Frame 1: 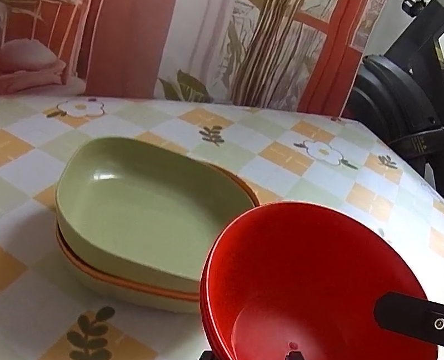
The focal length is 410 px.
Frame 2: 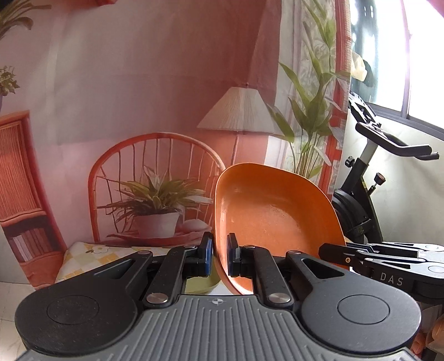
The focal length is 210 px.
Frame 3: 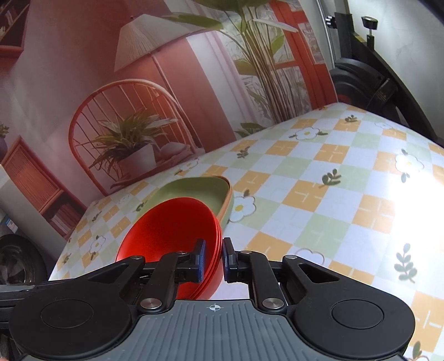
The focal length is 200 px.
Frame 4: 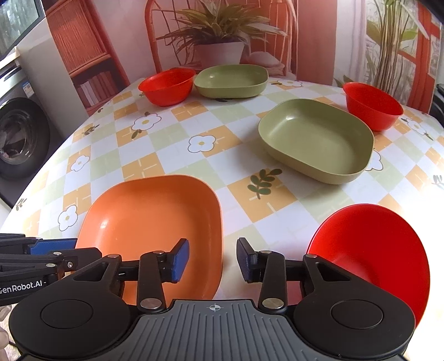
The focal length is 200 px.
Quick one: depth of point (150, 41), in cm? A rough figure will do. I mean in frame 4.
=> It's roughly 48 centimeters from the lens.
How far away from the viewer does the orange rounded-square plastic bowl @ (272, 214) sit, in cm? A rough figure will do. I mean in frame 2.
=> Looks like 21 centimeters.
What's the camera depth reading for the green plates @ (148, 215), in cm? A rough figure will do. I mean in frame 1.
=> I'd say 34 centimeters.
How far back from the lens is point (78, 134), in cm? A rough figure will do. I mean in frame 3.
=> It's roughly 58 centimeters from the lens.
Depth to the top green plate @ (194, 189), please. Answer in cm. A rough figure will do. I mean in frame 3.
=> The top green plate @ (194, 189) sits about 39 centimeters away.
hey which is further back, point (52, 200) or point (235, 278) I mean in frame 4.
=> The farther one is point (52, 200).
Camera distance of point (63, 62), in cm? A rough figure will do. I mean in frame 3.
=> It's 42 centimeters away.
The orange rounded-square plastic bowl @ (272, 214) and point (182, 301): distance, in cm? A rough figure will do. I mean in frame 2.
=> The distance is about 17 centimeters.
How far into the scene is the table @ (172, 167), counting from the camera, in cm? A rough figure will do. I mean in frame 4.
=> Approximately 27 centimeters.
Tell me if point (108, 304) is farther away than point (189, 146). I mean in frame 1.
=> No.
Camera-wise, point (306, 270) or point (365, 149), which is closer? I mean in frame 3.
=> It's point (306, 270).
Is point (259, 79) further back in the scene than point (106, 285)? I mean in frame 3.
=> Yes.
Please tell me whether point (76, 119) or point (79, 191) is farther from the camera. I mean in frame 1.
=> Point (76, 119) is further away.
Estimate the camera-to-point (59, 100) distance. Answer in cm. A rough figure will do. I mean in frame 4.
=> Roughly 98 centimeters from the viewpoint.
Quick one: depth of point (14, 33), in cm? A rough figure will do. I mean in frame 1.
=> That's 52 centimeters.
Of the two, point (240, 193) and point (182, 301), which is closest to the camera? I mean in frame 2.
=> Point (182, 301), by the look of it.
